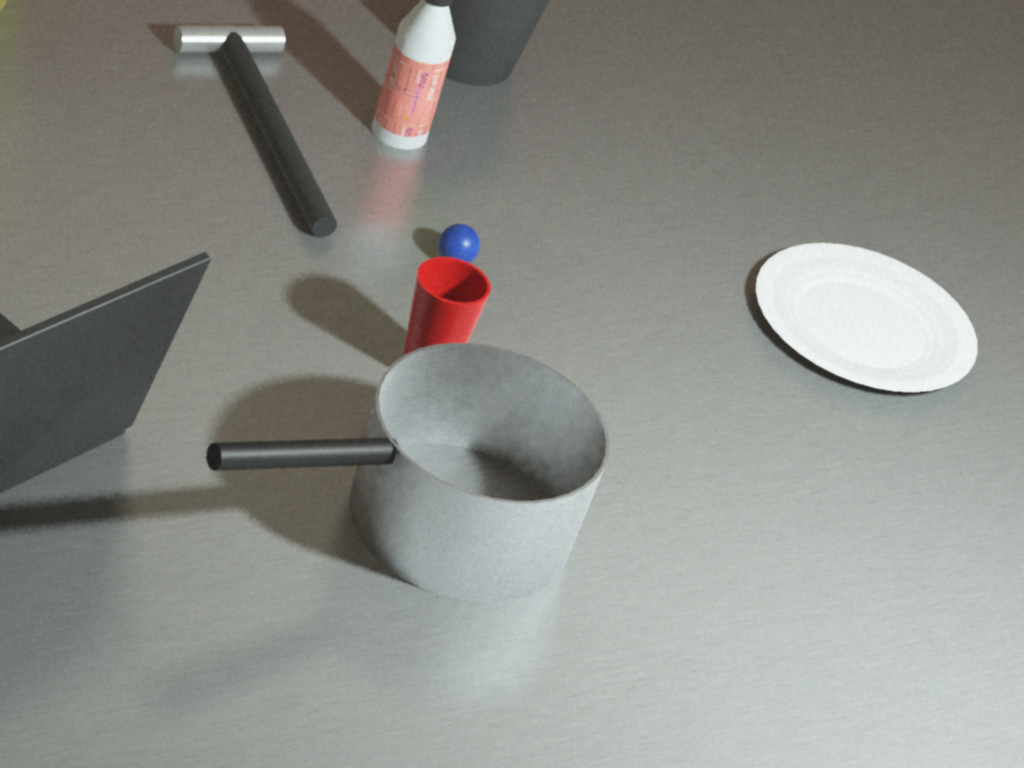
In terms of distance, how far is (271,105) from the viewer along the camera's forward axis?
9.109 feet

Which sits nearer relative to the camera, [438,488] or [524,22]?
[438,488]

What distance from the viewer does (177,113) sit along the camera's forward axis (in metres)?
2.77

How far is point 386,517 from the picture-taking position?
2.32 metres

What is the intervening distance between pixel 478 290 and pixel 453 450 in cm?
15.0

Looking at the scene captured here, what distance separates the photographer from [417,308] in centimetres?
249.6

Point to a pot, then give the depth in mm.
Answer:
(470,445), 2482 mm

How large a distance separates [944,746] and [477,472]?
0.46m

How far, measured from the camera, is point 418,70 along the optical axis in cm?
276.4

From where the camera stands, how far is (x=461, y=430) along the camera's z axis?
247.2 centimetres

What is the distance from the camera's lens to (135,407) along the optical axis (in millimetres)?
2361

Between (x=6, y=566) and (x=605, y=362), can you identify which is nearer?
(x=6, y=566)

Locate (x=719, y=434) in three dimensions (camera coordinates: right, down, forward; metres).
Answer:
(0.190, 0.046, 2.598)

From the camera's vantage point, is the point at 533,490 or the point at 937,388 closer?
the point at 533,490

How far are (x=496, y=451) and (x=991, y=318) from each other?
0.64 meters

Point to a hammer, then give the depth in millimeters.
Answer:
(263, 106), 2775 millimeters

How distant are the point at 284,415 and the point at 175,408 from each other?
0.10 m

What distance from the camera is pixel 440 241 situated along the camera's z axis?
267.8cm

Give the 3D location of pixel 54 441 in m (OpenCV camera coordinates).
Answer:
(-0.371, 0.047, 2.293)
